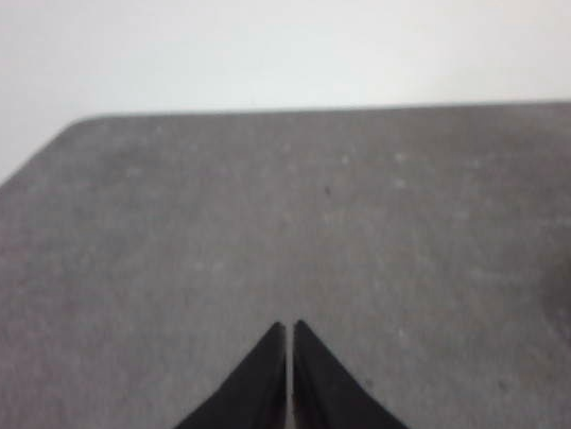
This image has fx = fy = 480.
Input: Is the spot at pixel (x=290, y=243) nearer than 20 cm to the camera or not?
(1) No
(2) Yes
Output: (1) No
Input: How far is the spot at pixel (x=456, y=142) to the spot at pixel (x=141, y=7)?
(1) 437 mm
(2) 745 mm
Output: (1) 437 mm
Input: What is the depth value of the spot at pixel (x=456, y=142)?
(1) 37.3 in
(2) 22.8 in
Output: (2) 22.8 in
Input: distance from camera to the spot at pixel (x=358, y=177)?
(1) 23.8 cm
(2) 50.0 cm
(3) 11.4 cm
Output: (2) 50.0 cm
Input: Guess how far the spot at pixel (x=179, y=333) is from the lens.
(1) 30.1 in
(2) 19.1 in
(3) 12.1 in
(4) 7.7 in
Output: (3) 12.1 in
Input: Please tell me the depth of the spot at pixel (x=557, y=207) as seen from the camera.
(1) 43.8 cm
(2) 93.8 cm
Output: (1) 43.8 cm
